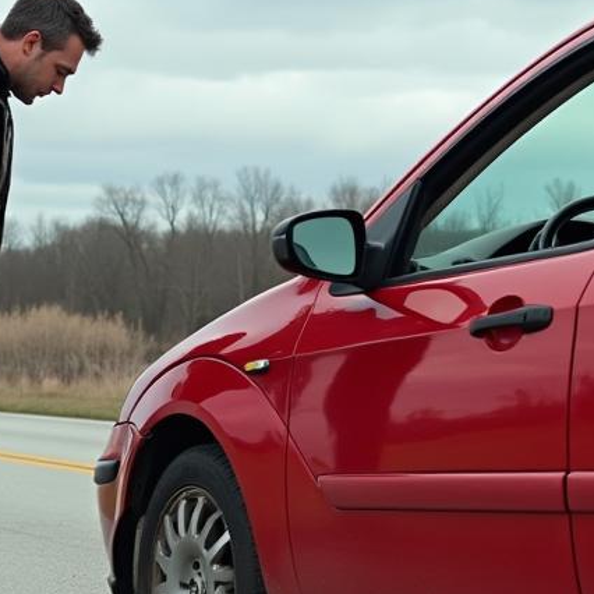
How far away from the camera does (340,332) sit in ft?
16.4

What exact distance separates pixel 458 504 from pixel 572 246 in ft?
2.04

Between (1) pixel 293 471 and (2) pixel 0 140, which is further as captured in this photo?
(2) pixel 0 140

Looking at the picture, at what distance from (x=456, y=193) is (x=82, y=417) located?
74.5ft

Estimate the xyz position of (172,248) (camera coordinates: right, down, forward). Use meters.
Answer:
(-4.97, -1.92, 80.04)

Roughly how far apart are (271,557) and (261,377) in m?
0.48

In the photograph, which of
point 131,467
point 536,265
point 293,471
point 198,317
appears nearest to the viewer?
point 536,265

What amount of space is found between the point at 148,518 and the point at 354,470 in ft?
4.02

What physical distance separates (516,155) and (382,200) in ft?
1.57

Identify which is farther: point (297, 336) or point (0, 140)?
point (0, 140)

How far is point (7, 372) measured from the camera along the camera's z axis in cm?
4170

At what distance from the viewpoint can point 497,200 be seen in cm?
491

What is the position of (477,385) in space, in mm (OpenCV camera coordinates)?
(393, 193, 4342)

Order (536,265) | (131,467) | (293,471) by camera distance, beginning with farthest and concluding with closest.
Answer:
(131,467) > (293,471) > (536,265)

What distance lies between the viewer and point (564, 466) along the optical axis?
4.02m

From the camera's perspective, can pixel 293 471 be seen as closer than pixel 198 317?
Yes

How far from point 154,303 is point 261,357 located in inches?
2945

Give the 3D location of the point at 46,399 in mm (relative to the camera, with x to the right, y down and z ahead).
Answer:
(-4188, 1715, 33816)

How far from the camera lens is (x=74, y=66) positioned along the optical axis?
656cm

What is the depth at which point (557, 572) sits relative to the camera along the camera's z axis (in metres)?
4.06

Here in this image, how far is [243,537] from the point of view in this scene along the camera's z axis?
5347mm

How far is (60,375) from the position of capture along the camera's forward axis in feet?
135

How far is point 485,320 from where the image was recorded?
4338 mm
